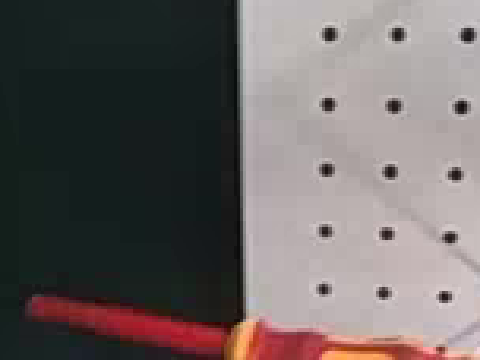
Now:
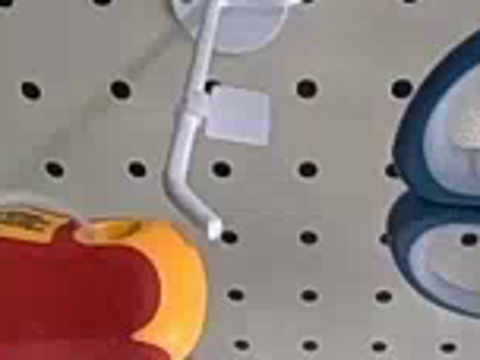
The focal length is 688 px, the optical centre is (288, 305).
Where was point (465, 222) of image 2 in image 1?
out of view
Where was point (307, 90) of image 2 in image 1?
out of view
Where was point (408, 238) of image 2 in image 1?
out of view
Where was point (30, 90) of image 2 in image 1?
hidden
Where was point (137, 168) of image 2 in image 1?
out of view
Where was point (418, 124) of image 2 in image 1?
out of view
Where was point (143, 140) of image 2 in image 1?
out of view
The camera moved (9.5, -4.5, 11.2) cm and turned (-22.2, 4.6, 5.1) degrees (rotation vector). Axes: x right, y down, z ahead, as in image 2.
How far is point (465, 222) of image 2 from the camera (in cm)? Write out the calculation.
Match in image 1: out of view, so can't triangulate
Depth by eye ≈ 13.1 cm
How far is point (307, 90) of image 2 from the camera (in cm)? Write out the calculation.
Match in image 1: out of view, so can't triangulate
Depth by eye ≈ 21.0 cm
